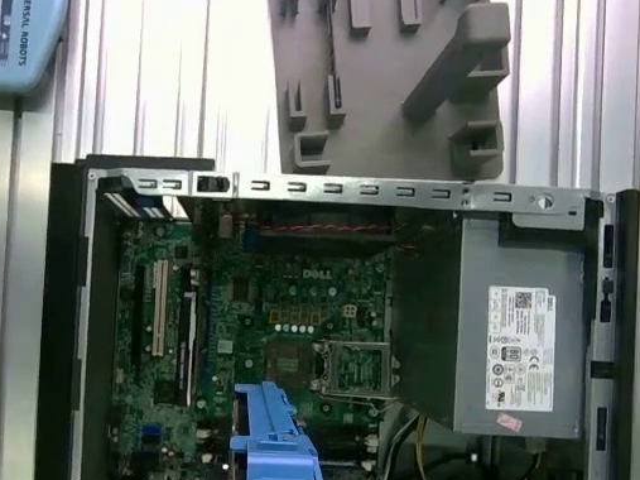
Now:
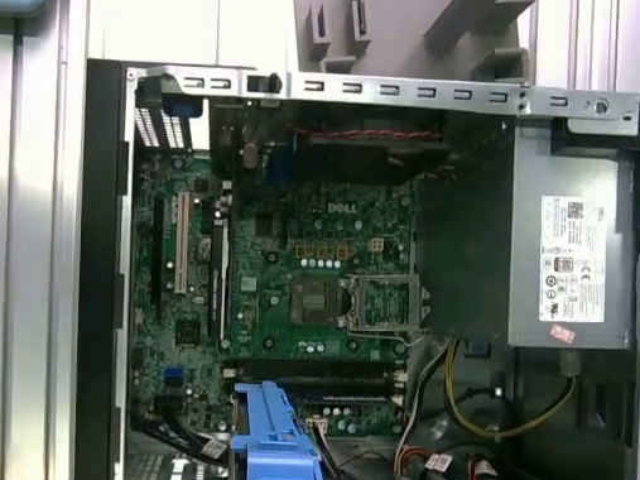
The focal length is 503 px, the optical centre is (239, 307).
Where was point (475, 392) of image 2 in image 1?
[449, 457]
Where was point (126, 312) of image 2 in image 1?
[83, 394]
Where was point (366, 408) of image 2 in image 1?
[338, 471]
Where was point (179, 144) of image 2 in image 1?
[159, 215]
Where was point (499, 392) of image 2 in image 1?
[475, 457]
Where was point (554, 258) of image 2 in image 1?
[502, 347]
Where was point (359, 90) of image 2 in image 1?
[303, 189]
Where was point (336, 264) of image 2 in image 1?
[309, 329]
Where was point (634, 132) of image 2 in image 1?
[580, 226]
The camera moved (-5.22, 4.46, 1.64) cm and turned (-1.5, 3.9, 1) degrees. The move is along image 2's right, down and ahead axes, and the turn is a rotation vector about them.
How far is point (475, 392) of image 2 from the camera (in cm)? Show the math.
Match in image 1: (449, 457)
Lens distortion: small
Without the rotation = (449, 457) rotated by (1.5, -3.9, -1) degrees = (411, 436)
Shift in x = 411 - 475 = -64 px
Pixels from centre = 411 - 239 = 172 px
Depth = (focal length * move right - pixels from centre * move ahead) / shift = (503 * (-5.22) - 172 * 1.64) / (-64) = (-2625.66 - 282.08) / (-64) = -2907.74 / (-64) = 45.4 cm
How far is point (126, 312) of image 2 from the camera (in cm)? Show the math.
Match in image 1: (83, 394)
Lens distortion: small
Without the rotation = (83, 394) rotated by (1.5, -3.9, -1) degrees = (47, 385)
Shift in x = 47 - 126 = -79 px
Pixels from centre = 47 - 239 = -192 px
Depth = (focal length * move right - pixels from centre * move ahead) / shift = (503 * (-5.22) - (-192) * 1.64) / (-79) = (-2625.66 - (-314.88)) / (-79) = -2310.78 / (-79) = 29.3 cm
